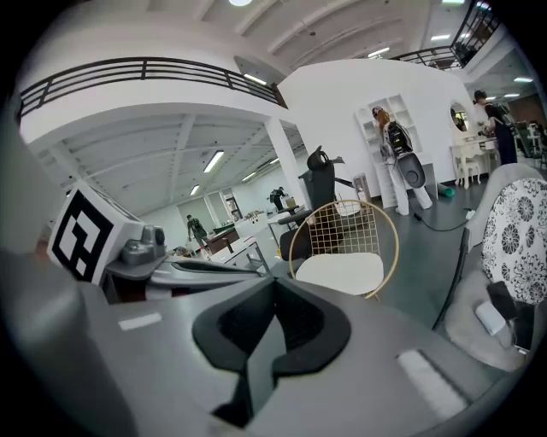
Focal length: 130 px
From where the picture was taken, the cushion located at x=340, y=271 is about 0.5 m away.
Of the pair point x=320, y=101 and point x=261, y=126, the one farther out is point x=261, y=126.
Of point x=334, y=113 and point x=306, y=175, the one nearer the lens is point x=306, y=175.
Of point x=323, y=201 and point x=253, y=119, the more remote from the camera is point x=253, y=119.
